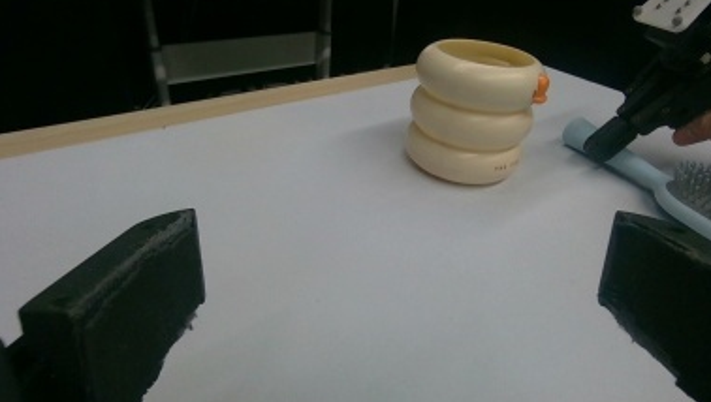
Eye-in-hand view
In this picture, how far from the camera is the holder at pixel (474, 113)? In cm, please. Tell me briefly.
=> The depth of the holder at pixel (474, 113) is 30.0 centimeters.
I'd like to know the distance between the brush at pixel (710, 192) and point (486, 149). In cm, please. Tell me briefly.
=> Going straight from the brush at pixel (710, 192) to point (486, 149) covers 18.5 centimeters.
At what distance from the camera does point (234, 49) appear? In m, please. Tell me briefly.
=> Point (234, 49) lies at roughly 1.637 meters from the camera.
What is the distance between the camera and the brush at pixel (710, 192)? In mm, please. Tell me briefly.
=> From where the picture was taken, the brush at pixel (710, 192) is about 318 millimeters away.
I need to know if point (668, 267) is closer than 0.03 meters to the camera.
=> No.
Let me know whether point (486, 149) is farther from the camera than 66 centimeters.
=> No.
